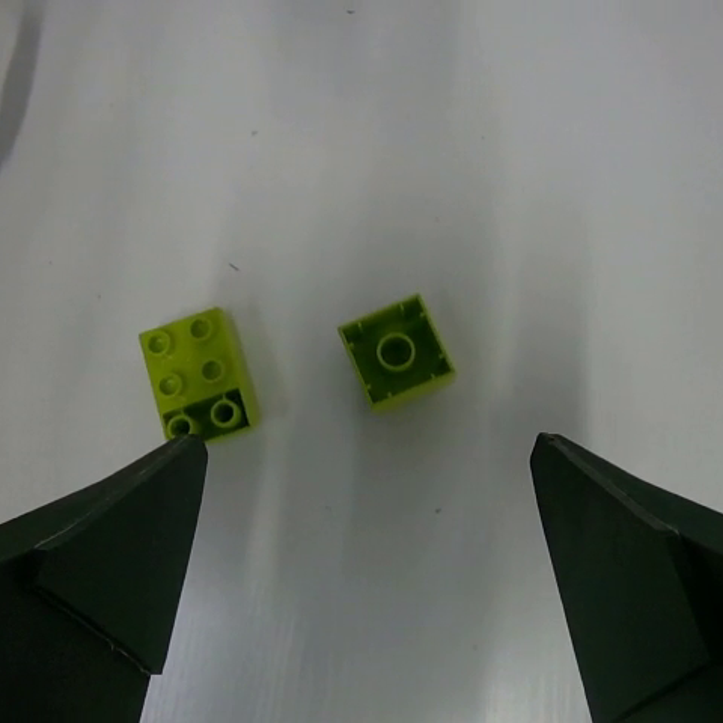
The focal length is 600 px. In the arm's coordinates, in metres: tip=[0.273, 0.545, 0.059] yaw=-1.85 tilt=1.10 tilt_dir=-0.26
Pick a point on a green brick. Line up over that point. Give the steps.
Green brick: at (395, 350)
Going straight down, the gripper lands at: (377, 475)
Offset right in the image ≈ 0.008 m
Offset up in the image ≈ 0.042 m
Image right, in the arm's axes = (cos(yaw), sin(yaw)) = (cos(-1.85), sin(-1.85)) = (-0.276, -0.961)
Image up, in the arm's axes = (-sin(yaw), cos(yaw)) = (0.961, -0.276)
Move = offset right × image right + offset up × image up = 0.008 × (-0.276, -0.961) + 0.042 × (0.961, -0.276) = (0.038, -0.019) m
Target = tip + move = (0.273, 0.545) + (0.038, -0.019) = (0.311, 0.526) m
Distance to move = √(0.038² + (-0.019)²) = 0.042 m
Lined up before the move (within 0.02 m)? 0.042 ≥ 0.02, so no
